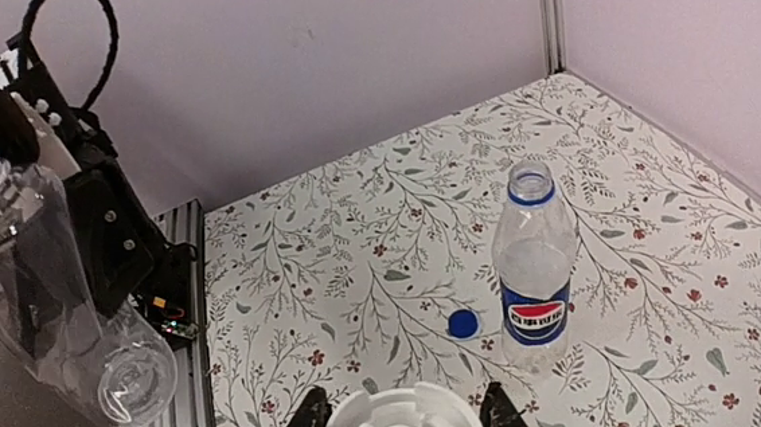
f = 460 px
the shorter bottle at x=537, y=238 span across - 55 millimetres
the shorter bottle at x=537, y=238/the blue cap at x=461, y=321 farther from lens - the blue cap
